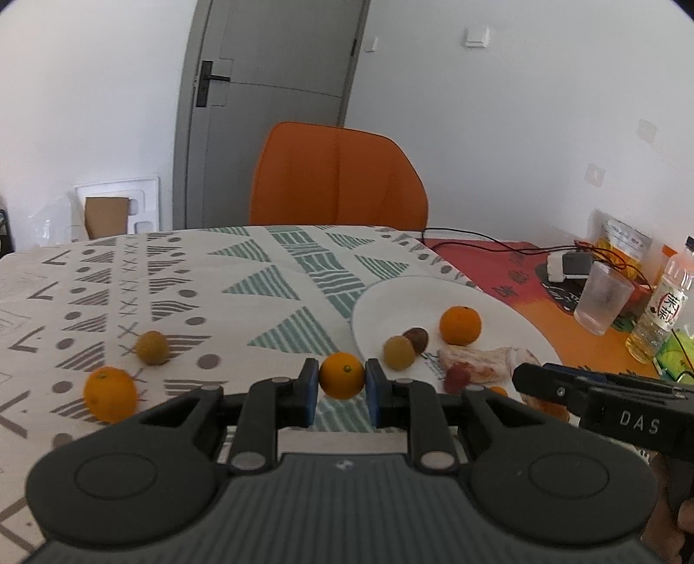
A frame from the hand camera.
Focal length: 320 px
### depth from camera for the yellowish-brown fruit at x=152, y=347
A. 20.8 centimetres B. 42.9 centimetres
A

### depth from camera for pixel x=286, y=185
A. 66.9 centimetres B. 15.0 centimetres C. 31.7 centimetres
A

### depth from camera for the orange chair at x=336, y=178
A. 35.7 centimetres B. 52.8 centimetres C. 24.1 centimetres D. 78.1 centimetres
D

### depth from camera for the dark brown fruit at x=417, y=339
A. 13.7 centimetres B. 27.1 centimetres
B

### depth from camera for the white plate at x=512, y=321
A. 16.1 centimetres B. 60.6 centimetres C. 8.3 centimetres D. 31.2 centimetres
D

